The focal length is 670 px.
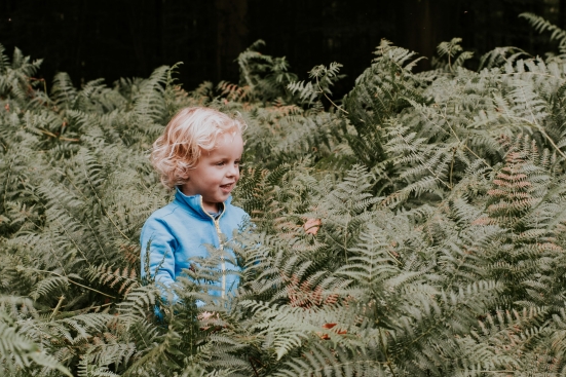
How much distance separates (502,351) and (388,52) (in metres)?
2.75

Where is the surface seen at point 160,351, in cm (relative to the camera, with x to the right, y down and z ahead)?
(-39, 52, 213)

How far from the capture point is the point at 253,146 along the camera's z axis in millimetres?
4676

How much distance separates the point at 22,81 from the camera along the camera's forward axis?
6706 millimetres

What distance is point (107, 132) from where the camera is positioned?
560 centimetres

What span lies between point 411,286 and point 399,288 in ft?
0.17

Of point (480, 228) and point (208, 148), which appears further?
point (208, 148)

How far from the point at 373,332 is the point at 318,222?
1.04 m

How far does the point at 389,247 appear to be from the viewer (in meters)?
2.64

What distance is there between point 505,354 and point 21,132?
13.7ft

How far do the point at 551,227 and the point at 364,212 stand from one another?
2.86ft

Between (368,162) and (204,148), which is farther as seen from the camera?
(368,162)

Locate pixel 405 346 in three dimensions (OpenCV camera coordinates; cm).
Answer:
(40, 52, 225)

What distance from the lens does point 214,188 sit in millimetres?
3209

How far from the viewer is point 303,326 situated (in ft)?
6.78

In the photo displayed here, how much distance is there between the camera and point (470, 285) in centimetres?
246

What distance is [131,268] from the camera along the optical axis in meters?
3.35

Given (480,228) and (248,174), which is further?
(248,174)

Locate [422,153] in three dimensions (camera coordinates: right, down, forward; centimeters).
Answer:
(80, -20, 390)

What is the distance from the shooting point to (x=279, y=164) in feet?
14.9

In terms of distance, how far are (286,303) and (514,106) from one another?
2.22 meters

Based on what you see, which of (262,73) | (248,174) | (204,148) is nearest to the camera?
(204,148)

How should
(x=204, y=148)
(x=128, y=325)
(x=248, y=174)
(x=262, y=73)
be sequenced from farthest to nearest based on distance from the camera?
(x=262, y=73) > (x=248, y=174) > (x=204, y=148) > (x=128, y=325)
